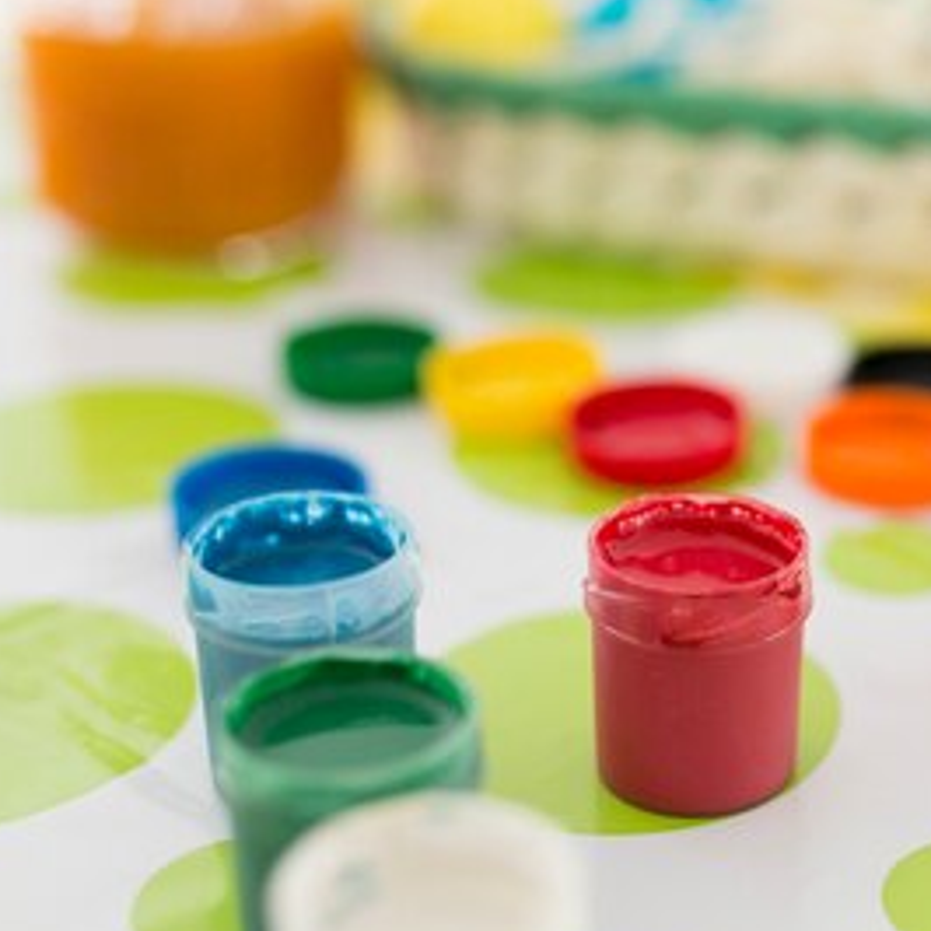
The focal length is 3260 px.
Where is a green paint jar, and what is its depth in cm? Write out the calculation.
Position in the image: (330, 757)
Endpoints: (236, 838), (439, 666)
Size in pixels = √((439 - 236)² + (838 - 666)²) = 266 px
Physical size ≈ 3.3 cm
Distance = focal length · physical size / size in pixels = 3260 · 3.3 / 266 = 40.4 cm
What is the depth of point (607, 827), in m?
0.44
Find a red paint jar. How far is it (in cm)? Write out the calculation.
Position in the image: (698, 652)
Endpoints: (694, 813), (701, 498)
Size in pixels = √((701 - 694)² + (813 - 498)²) = 315 px
Physical size ≈ 4.2 cm
Distance = focal length · physical size / size in pixels = 3260 · 4.2 / 315 = 43.5 cm
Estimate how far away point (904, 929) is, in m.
0.42
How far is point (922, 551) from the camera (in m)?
0.51
